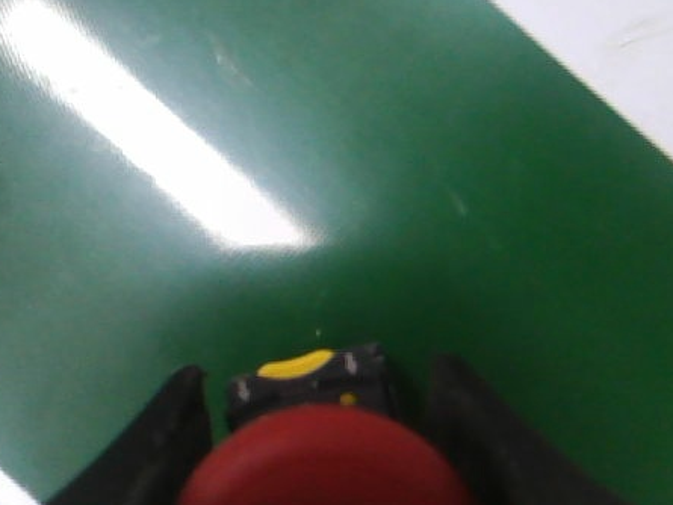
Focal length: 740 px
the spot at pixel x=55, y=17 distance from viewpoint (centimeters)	16
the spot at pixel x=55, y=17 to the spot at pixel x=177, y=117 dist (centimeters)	4
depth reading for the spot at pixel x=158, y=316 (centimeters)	17
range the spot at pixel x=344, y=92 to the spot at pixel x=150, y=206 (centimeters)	5
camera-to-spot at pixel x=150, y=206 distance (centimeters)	17
